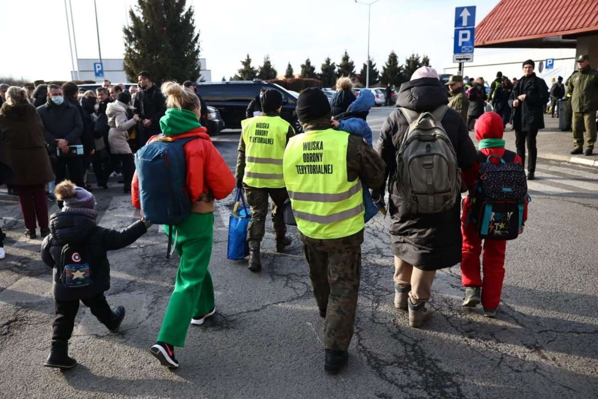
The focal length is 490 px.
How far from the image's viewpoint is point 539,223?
6.50 metres

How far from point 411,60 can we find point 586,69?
1966 inches

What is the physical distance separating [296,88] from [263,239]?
1419 inches

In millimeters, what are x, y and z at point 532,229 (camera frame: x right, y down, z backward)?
(3003, 381, -6270)

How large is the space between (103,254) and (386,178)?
208 centimetres

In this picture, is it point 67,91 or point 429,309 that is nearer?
point 429,309

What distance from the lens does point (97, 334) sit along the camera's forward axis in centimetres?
386

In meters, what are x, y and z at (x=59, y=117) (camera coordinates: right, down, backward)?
(-3.65, -1.24, -7.43)

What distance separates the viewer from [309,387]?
3.09 meters

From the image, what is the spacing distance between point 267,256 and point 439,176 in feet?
9.23

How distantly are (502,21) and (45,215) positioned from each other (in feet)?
49.0

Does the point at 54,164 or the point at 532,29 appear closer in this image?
the point at 54,164

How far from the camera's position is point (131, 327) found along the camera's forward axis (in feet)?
12.9

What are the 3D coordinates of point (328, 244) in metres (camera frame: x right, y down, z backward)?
(0.20, 0.30, -3.28)

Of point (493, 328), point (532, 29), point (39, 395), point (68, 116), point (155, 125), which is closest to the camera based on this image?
point (39, 395)

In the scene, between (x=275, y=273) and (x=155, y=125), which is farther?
(x=155, y=125)

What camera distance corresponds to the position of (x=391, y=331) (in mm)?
3785

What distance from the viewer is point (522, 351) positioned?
3.46m

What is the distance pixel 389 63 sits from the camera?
57812 millimetres

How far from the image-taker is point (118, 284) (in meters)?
4.86

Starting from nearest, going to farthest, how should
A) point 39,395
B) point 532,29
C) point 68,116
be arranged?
point 39,395 → point 68,116 → point 532,29

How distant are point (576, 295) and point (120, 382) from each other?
379 cm

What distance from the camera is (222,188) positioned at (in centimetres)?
347
